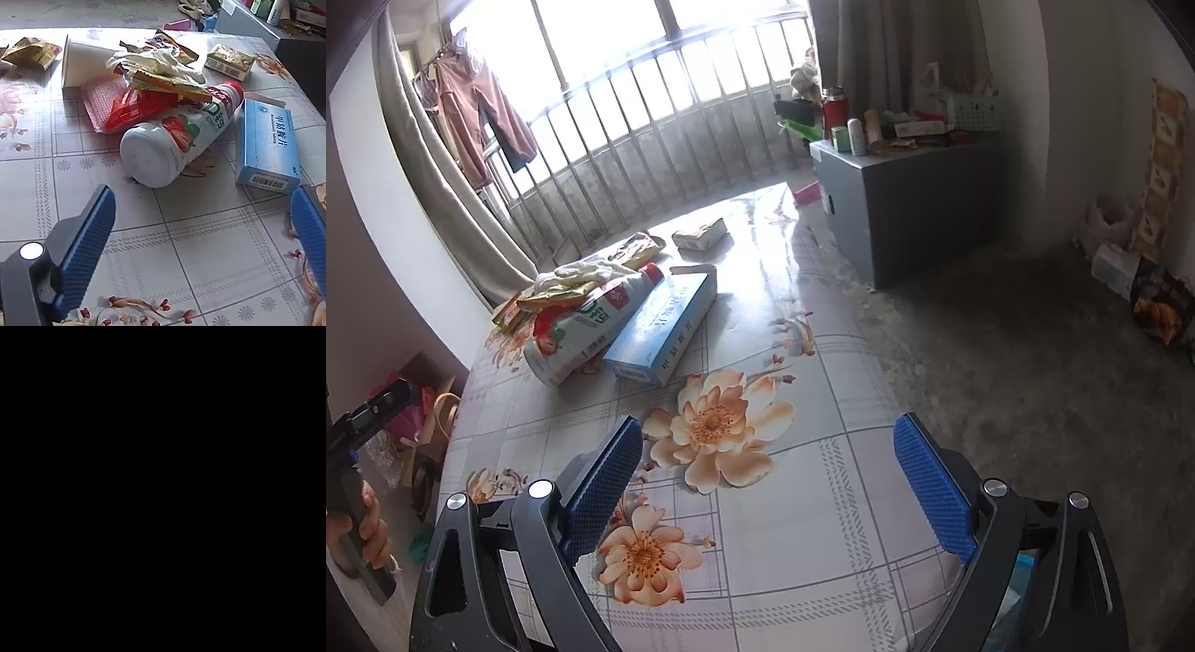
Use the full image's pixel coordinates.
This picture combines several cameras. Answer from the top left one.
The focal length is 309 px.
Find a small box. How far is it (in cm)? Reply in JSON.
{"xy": [230, 59], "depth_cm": 50.9}
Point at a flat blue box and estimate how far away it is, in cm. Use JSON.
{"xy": [267, 144], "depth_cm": 35.8}
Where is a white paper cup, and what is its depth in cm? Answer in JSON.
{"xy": [80, 67], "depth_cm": 36.0}
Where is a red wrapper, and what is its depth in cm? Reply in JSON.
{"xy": [130, 104], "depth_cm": 29.9}
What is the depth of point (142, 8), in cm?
191.7
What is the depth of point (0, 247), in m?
0.20
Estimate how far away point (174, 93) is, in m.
0.31
